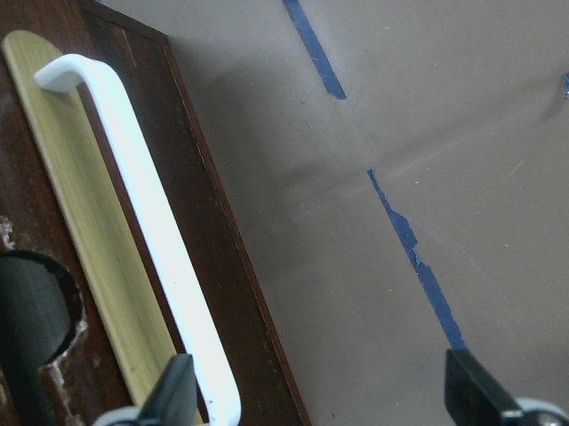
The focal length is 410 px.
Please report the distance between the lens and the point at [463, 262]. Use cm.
27.0 cm
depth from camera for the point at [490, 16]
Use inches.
9.8 in
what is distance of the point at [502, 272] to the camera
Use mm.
262 mm
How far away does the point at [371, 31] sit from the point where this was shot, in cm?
27.4 cm
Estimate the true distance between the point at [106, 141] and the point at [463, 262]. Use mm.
224 mm
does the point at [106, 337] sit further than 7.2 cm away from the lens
yep
